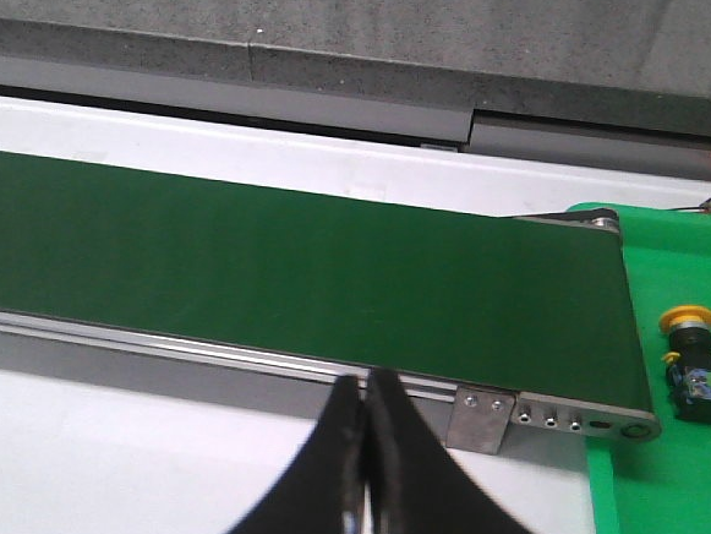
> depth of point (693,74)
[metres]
0.549 m
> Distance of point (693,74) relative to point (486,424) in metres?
0.398 m
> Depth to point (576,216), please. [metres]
0.455 m
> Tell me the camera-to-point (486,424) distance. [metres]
0.370 m
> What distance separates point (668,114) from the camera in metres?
0.539 m
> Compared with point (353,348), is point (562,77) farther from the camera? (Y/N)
Y
